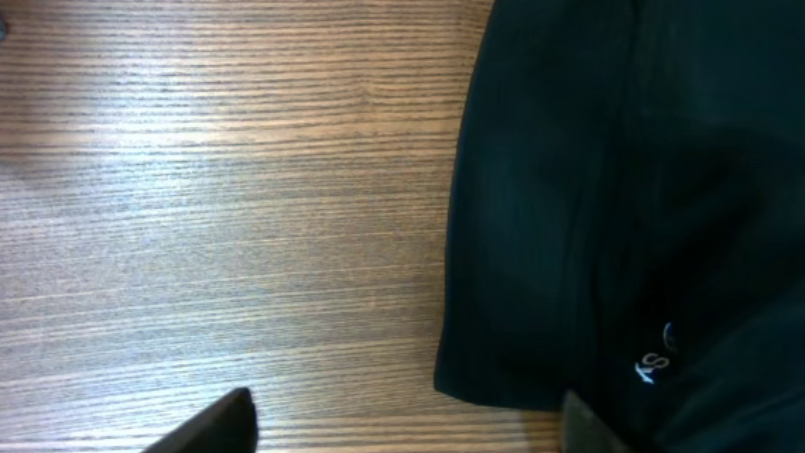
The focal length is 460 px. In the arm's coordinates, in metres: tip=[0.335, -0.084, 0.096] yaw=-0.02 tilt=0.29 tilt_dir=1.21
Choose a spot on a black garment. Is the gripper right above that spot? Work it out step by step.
Black garment: at (658, 205)
Going straight down, the gripper lands at: (386, 280)
Gap right in the picture ≈ 0.122 m
Gap up in the picture ≈ 0.033 m
Picture right, in the arm's axes = (cos(yaw), sin(yaw)) = (cos(-0.02), sin(-0.02)) = (1.000, -0.020)
Picture up, in the arm's axes = (-sin(yaw), cos(yaw)) = (0.020, 1.000)
Move = gap right × picture right + gap up × picture up = 0.122 × (1.000, -0.020) + 0.033 × (0.020, 1.000) = (0.123, 0.031) m
New position = tip + move = (0.335, -0.084) + (0.123, 0.031) = (0.458, -0.053) m
Distance to move = √(0.123² + 0.031²) = 0.127 m
Lined up (within 0.02 m)? 0.127 ≥ 0.02, so no
